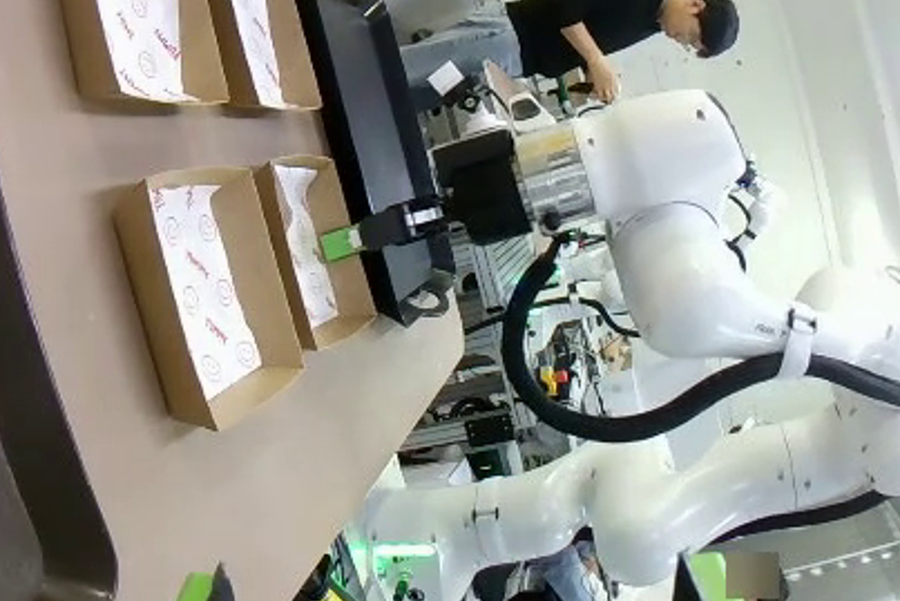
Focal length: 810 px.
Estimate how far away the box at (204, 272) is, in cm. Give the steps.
Actual span ≈ 15.4 cm
Edges: (176, 172), (243, 413)
Span in pixels = sqrt((243 - 176)^2 + (413 - 172)^2) = 250 px
Distance from the camera = focal length * actual span / span in pixels = 810 * 15.4 / 250 = 49.9 cm
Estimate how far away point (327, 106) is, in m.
0.764
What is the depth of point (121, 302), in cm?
41.0
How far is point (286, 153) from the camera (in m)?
0.661
